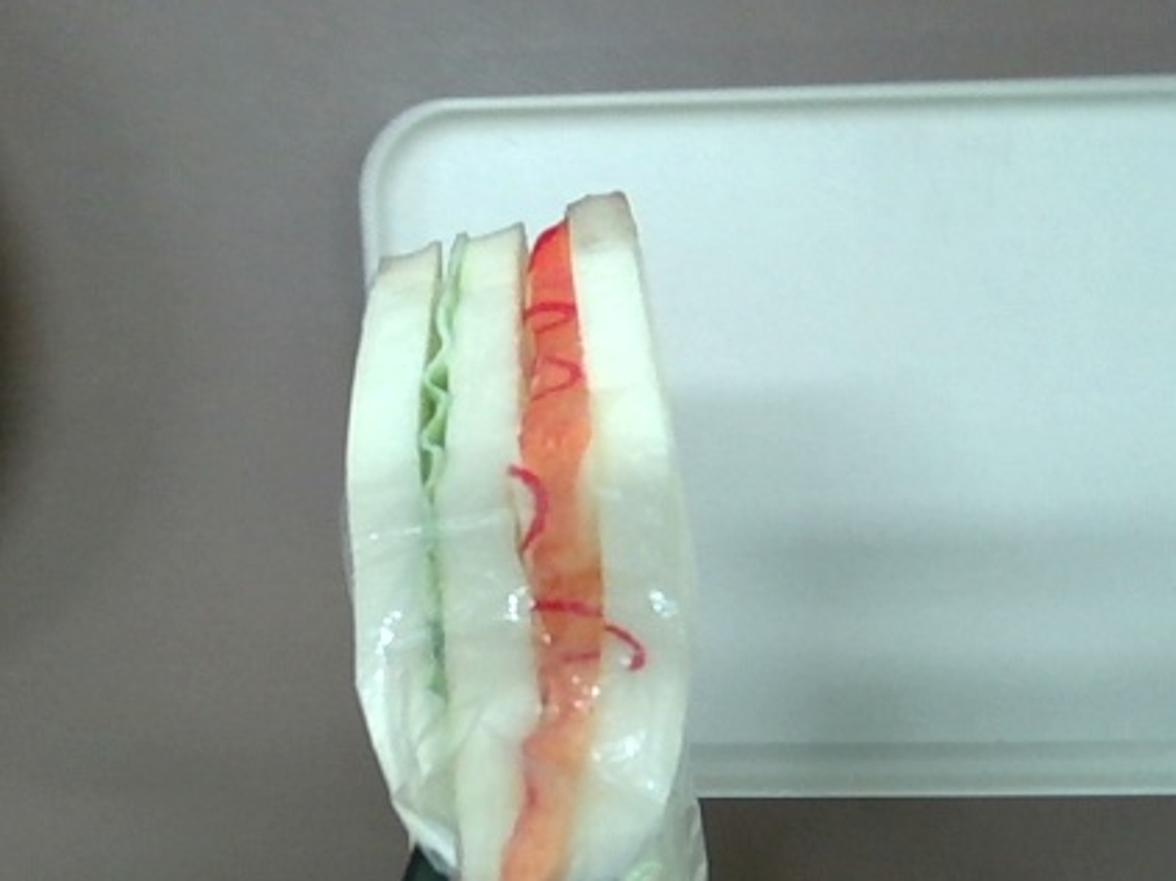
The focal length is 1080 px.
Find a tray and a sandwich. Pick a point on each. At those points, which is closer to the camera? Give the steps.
Tray: at (1046, 443), depth ≈ 40.5 cm
Sandwich: at (518, 610), depth ≈ 13.0 cm
Comparison: 13.0 < 40.5
Answer: sandwich
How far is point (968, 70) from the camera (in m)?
0.381
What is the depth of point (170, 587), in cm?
43.4
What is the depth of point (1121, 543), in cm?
41.1
